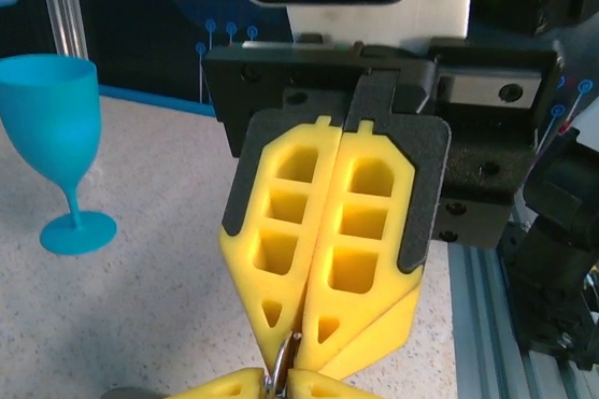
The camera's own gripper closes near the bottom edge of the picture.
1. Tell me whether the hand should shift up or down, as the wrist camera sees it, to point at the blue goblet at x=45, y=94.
up
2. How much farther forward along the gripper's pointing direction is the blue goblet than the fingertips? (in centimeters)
25.3
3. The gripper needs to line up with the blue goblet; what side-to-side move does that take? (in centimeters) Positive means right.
-17.3
